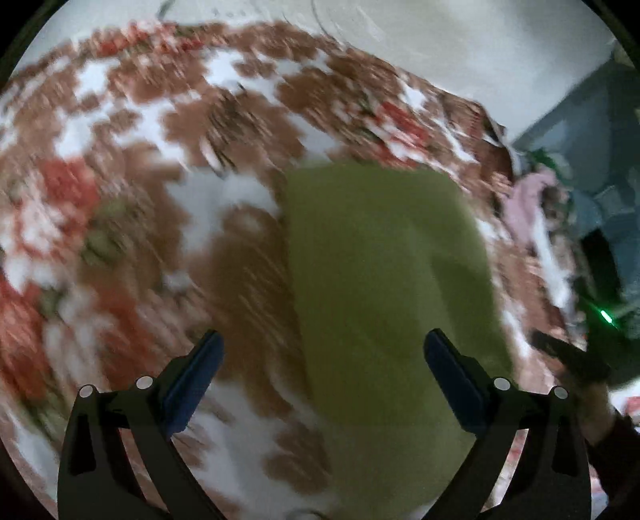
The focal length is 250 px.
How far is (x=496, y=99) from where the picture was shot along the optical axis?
578mm

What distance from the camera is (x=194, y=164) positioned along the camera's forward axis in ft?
0.807

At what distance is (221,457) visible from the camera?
5.96 inches

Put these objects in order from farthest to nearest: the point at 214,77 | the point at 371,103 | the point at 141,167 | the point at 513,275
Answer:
the point at 513,275
the point at 371,103
the point at 214,77
the point at 141,167

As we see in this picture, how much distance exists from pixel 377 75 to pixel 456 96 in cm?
34.4

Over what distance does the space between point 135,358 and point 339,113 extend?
488 mm

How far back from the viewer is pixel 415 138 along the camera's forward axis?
489mm

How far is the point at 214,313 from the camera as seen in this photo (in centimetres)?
20.3

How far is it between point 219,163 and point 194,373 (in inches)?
10.16

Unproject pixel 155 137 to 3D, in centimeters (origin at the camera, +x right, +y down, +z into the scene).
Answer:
(-21.6, -16.3, 23.2)

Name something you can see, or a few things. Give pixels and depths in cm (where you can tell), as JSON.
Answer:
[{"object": "floral bedspread", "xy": [140, 180], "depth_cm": 20.8}, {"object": "folded garment", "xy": [383, 288]}]

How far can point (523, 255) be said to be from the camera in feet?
2.004

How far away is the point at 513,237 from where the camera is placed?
617mm

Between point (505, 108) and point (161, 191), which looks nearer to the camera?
point (161, 191)

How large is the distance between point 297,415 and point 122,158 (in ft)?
1.132

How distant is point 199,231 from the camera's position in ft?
0.733

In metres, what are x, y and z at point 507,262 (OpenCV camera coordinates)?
(0.501, -0.004, 0.533)

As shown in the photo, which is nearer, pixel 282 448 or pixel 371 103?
pixel 282 448
